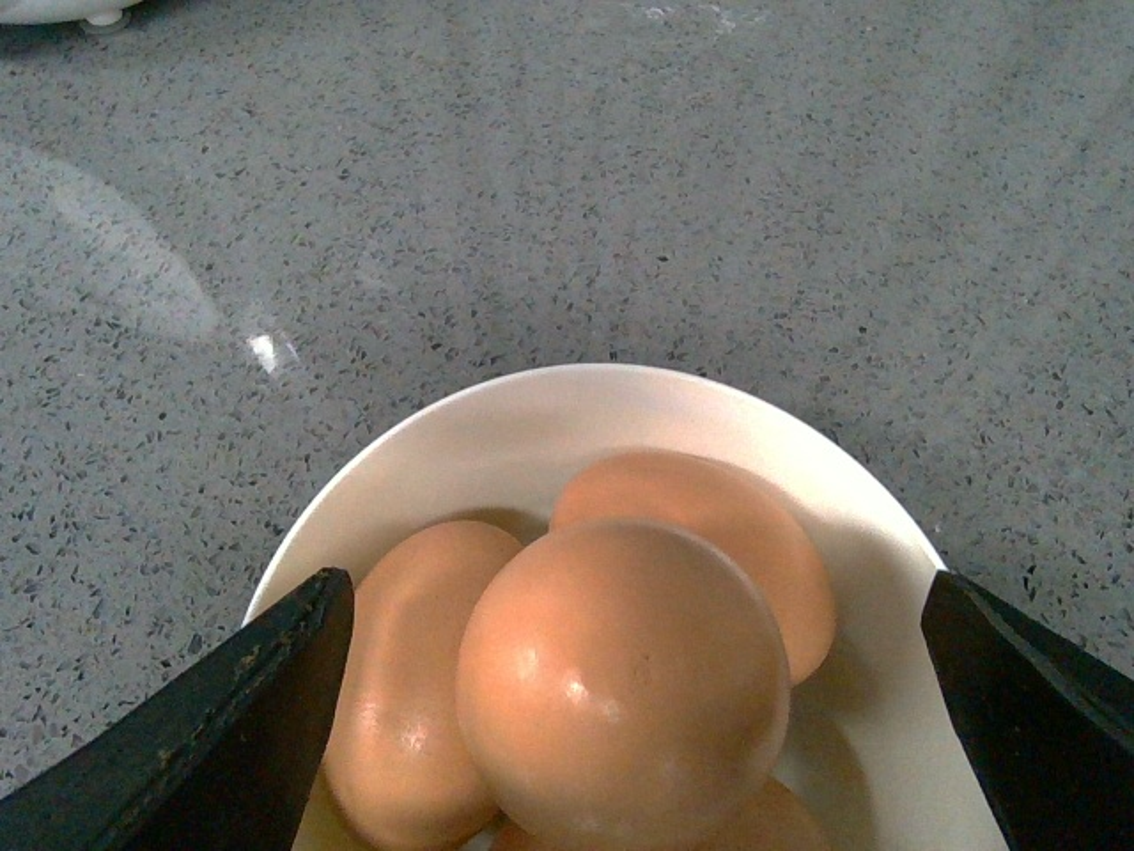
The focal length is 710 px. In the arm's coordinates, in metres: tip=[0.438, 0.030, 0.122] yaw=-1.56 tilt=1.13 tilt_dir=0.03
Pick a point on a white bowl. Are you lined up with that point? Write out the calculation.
White bowl: at (876, 761)
Where the gripper would land if it went straight down: (624, 592)
Gap right in the picture ~ 0.045 m
Gap up in the picture ~ -0.016 m
Picture right, in the arm's axes = (cos(yaw), sin(yaw)) = (cos(-1.56), sin(-1.56)) = (0.011, -1.000)
Picture up, in the arm's axes = (-sin(yaw), cos(yaw)) = (1.000, 0.011)
Move = gap right * picture right + gap up * picture up = 0.045 * (0.011, -1.000) + (-0.016) * (1.000, 0.011) = (-0.016, -0.045) m
Goal = tip + move = (0.438, 0.030) + (-0.016, -0.045) = (0.422, -0.015) m
Distance to move = sqrt((-0.016)**2 + (-0.045)**2) = 0.048 m
Lined up (within 0.02 m)? 0.048 >= 0.02, so no
